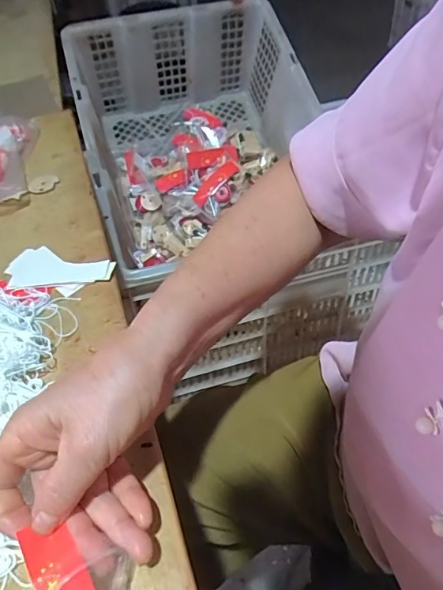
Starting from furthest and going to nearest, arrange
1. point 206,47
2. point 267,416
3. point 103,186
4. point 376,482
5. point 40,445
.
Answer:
point 206,47 > point 103,186 > point 267,416 > point 376,482 > point 40,445

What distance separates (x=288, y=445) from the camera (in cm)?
43.2

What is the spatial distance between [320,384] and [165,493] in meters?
0.233

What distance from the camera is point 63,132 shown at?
2.092 feet

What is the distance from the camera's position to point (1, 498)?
23.6 centimetres

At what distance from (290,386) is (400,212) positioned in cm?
22.6

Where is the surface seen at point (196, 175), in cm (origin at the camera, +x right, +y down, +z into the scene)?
(-4.2, -19.5, 73.6)

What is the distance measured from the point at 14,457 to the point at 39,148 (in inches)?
19.31

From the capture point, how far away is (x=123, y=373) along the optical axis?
0.789 ft

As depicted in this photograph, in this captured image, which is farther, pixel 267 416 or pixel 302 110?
pixel 302 110

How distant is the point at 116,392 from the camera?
0.235m

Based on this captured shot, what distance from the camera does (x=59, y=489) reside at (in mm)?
226

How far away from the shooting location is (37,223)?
503 mm

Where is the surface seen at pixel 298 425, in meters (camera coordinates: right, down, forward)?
(0.077, 0.131, 0.442)

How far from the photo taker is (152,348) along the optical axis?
0.832 ft

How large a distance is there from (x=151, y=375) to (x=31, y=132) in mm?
509

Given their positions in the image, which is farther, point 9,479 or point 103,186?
point 103,186

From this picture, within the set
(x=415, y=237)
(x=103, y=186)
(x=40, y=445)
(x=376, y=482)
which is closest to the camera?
(x=40, y=445)

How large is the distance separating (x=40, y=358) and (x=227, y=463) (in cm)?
19.4

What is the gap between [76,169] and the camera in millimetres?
571

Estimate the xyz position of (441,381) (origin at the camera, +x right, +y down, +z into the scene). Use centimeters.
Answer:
(12.7, 5.0, 25.6)

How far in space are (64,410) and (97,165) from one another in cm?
45.1

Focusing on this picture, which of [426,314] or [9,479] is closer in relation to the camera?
[9,479]
